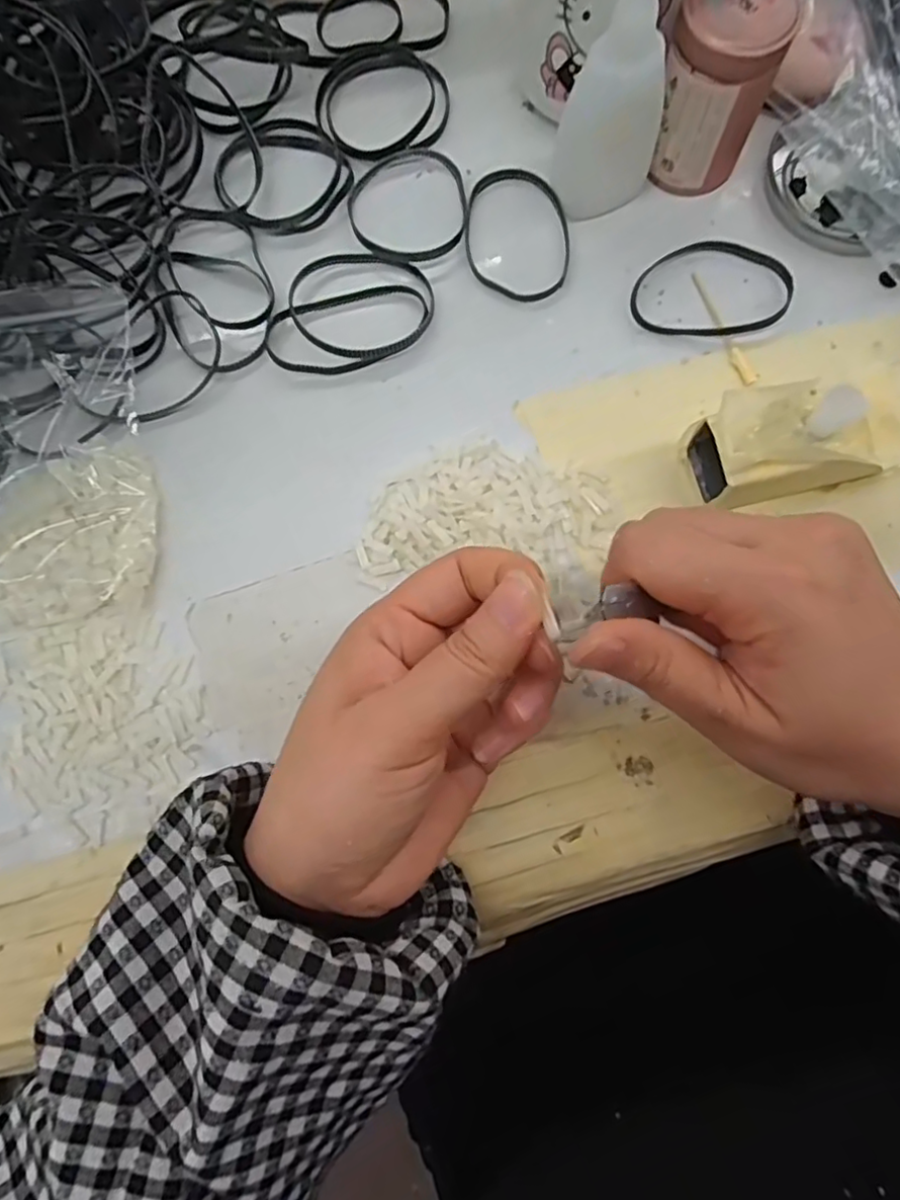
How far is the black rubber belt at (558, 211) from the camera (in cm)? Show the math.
Edge pixels: (517, 168), (518, 303)
True span ≈ 6.2 cm
Span in the image = √((518 − 517)² + (303 − 168)²) = 135 px
Focal length ≈ 630 px
Depth = focal length × true span ÷ span in the image = 630 × 6.2 ÷ 135 = 28.9 cm
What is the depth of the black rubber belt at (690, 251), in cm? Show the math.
Edge pixels: (632, 288), (794, 288)
True span ≈ 7.3 cm
Span in the image = 794 − 632 = 162 px
Depth = focal length × true span ÷ span in the image = 630 × 7.3 ÷ 162 = 28.4 cm
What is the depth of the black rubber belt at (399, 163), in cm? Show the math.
Edge pixels: (347, 206), (467, 206)
True span ≈ 5.6 cm
Span in the image = 467 − 347 = 120 px
Depth = focal length × true span ÷ span in the image = 630 × 5.6 ÷ 120 = 29.4 cm
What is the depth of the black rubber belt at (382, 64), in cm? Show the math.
Edge pixels: (314, 104), (449, 104)
True span ≈ 6.6 cm
Span in the image = 449 − 314 = 135 px
Depth = focal length × true span ÷ span in the image = 630 × 6.6 ÷ 135 = 30.8 cm
